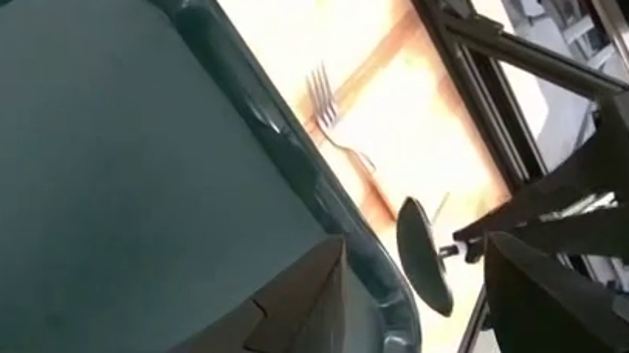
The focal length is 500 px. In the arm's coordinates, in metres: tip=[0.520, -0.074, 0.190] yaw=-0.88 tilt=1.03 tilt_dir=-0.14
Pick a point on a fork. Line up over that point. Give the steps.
Fork: at (321, 92)
Where the gripper would land: (69, 281)
Offset right in the picture ≈ 0.145 m
Offset up in the picture ≈ 0.138 m
Picture right, in the arm's axes = (cos(yaw), sin(yaw)) = (cos(-0.88), sin(-0.88)) = (0.637, -0.771)
Picture up, in the arm's axes = (-sin(yaw), cos(yaw)) = (0.771, 0.637)
Move = offset right × picture right + offset up × picture up = 0.145 × (0.637, -0.771) + 0.138 × (0.771, 0.637) = (0.199, -0.024) m
Target = tip + move = (0.520, -0.074) + (0.199, -0.024) = (0.719, -0.098) m
Length of the move = √(0.199² + (-0.024)²) = 0.200 m
Lined up before moving (within 0.02 m)? 0.200 ≥ 0.02, so no
